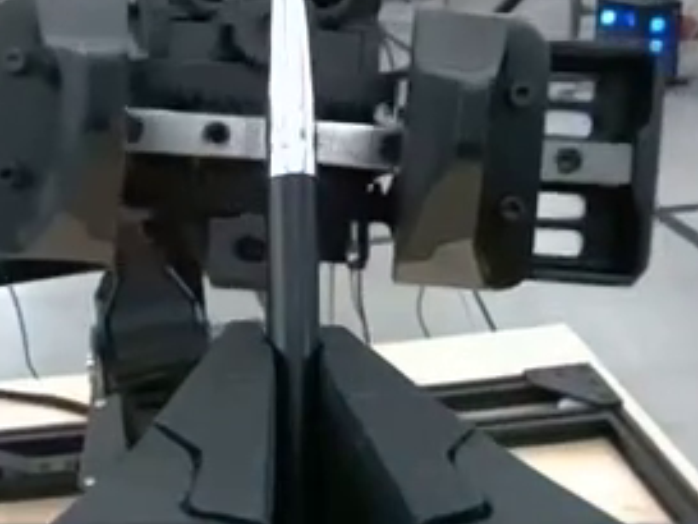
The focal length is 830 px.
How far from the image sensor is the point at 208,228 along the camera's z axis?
0.205 m

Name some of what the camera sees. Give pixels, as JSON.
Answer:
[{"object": "brush", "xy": [287, 90]}]

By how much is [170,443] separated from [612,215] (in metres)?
0.167

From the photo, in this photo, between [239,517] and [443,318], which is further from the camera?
[443,318]

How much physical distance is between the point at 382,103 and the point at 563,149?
44 mm

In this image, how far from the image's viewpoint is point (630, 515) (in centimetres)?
64.6

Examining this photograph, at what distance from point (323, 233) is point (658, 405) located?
87.38 inches

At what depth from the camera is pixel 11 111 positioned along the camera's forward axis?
16.6cm

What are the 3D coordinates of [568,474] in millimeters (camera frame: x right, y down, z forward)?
(164, 162, 684)

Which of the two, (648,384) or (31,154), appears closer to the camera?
(31,154)

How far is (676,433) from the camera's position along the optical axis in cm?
215.8

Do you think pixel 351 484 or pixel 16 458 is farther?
pixel 16 458

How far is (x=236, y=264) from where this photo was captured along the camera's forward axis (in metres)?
0.209

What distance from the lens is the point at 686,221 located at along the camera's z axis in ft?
10.674

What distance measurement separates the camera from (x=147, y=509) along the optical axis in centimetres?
6.1

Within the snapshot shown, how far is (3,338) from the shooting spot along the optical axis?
97.38 inches

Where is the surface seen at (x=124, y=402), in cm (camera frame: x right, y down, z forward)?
(-18.0, 11.2, 65.0)

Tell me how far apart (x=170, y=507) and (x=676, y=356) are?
2.565 metres
